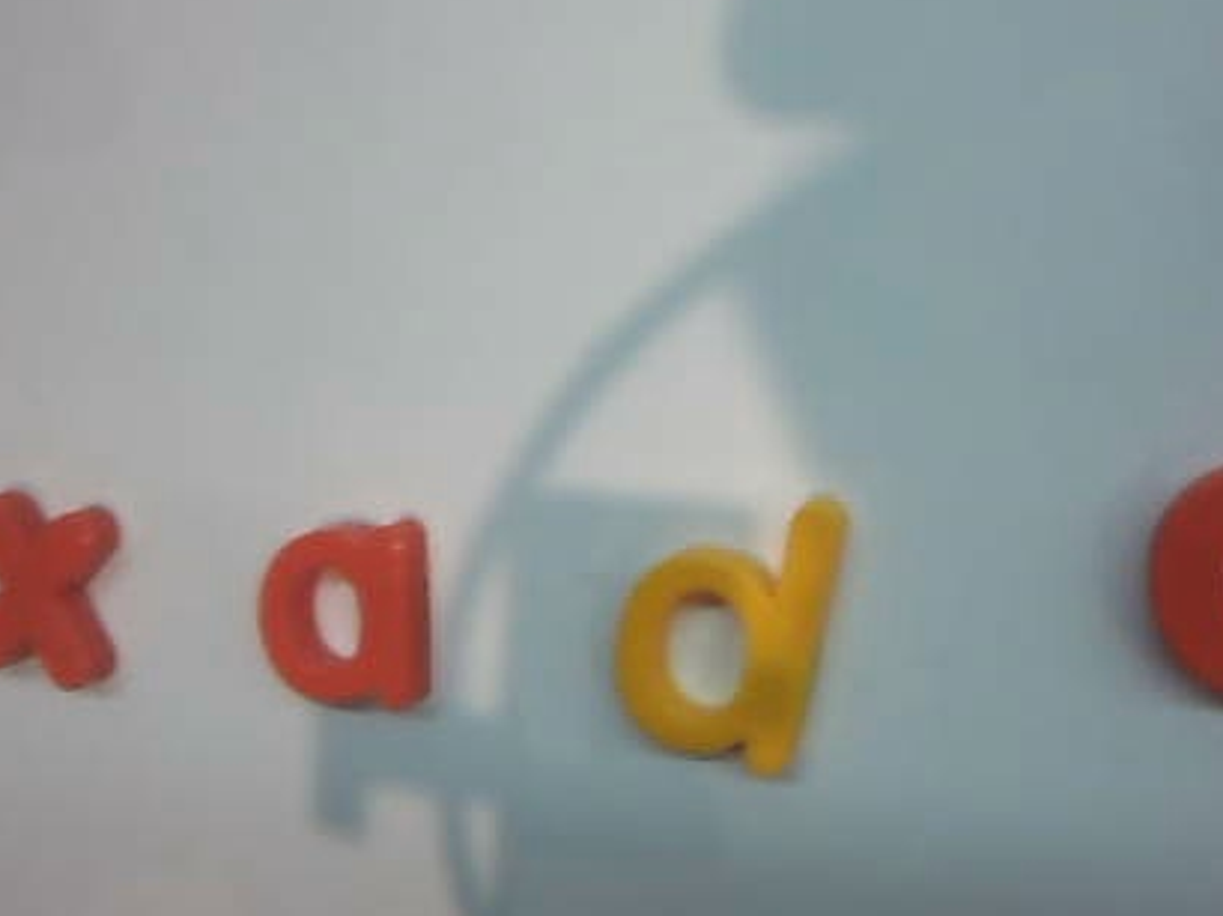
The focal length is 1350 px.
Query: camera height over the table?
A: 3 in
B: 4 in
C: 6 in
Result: C
